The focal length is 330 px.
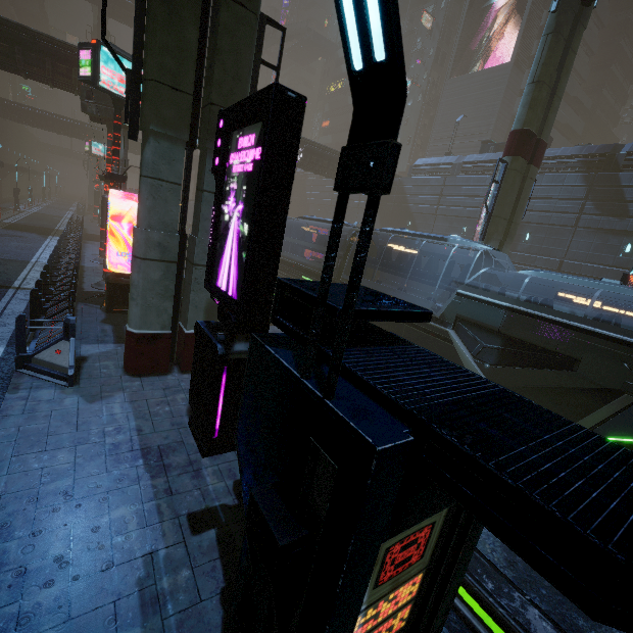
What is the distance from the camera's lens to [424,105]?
4966 centimetres

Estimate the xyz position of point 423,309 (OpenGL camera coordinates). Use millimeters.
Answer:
(960, 61, -2946)

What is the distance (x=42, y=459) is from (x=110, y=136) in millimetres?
19359

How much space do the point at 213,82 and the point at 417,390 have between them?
799 centimetres

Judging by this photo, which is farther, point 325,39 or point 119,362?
point 325,39

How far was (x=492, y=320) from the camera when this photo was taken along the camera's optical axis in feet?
34.9

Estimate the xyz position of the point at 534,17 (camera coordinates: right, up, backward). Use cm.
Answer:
(2478, 3398, -3702)

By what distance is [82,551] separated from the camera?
13.4 feet

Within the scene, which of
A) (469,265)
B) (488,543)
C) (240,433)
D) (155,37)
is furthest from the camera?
(469,265)

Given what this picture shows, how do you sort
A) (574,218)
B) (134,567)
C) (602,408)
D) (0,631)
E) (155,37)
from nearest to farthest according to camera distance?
1. (0,631)
2. (134,567)
3. (155,37)
4. (602,408)
5. (574,218)

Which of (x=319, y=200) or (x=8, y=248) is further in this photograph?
(x=319, y=200)

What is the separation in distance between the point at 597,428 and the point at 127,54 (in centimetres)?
2048

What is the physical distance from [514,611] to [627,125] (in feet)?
294

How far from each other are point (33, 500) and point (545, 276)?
521 inches

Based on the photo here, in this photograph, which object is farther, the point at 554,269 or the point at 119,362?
the point at 554,269

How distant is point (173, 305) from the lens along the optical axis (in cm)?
858

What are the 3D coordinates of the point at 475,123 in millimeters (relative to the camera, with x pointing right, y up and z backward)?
(19897, 24275, -40877)

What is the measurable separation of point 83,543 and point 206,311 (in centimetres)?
537

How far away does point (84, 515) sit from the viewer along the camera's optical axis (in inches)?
178

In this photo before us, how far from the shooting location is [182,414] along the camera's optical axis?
23.4 ft

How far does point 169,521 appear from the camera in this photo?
4.70m

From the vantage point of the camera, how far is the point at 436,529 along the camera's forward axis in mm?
2691

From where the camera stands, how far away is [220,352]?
17.4 ft
